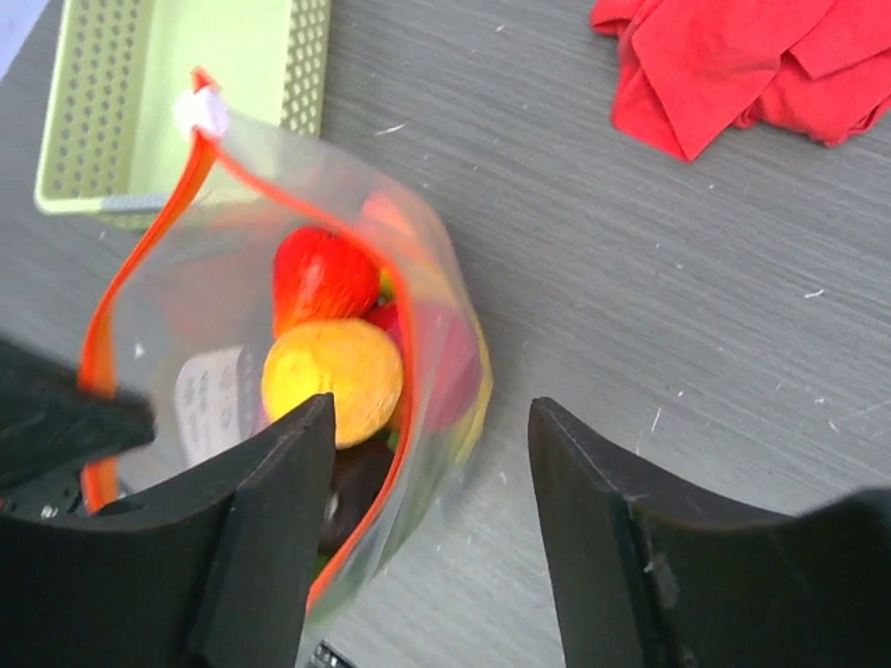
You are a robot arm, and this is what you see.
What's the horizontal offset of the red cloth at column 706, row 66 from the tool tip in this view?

Right by 17.9cm.

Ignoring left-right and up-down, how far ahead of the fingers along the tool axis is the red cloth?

28.5cm.

